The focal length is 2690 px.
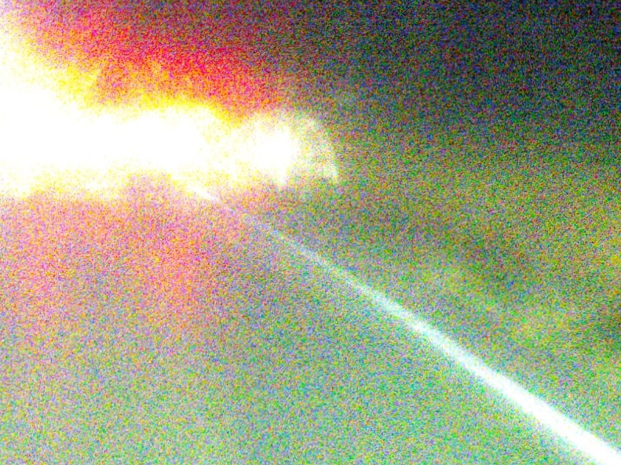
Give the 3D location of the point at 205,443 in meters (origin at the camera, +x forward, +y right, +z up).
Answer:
(11.80, -0.46, -0.92)

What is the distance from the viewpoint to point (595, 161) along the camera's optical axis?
29.2 m

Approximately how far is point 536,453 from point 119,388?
2.98 metres

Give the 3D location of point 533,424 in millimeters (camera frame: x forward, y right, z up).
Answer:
(12987, 1063, -911)

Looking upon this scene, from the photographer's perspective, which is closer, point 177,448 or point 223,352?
point 177,448

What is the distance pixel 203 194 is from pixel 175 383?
1626cm

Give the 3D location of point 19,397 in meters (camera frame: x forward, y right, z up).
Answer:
(13.81, -1.50, -0.85)

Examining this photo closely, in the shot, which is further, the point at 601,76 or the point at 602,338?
the point at 601,76

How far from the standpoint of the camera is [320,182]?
122 ft

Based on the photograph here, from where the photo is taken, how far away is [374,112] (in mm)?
42654

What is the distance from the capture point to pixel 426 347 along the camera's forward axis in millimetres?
16859

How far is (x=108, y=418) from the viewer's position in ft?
41.9

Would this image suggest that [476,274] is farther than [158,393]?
Yes

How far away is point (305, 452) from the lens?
11.5 meters

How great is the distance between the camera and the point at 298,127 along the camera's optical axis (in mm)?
37121

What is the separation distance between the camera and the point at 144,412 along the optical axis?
1274 cm

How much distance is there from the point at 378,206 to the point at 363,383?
16576 millimetres

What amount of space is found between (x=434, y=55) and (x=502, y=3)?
1.84 metres

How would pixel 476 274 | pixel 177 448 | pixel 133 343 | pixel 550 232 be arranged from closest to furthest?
pixel 177 448
pixel 133 343
pixel 476 274
pixel 550 232

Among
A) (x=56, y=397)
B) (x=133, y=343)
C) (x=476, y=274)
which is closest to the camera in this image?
(x=56, y=397)

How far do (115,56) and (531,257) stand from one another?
9.25 metres

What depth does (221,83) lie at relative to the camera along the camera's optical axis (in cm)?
3019

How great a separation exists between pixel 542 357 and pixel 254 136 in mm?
14683
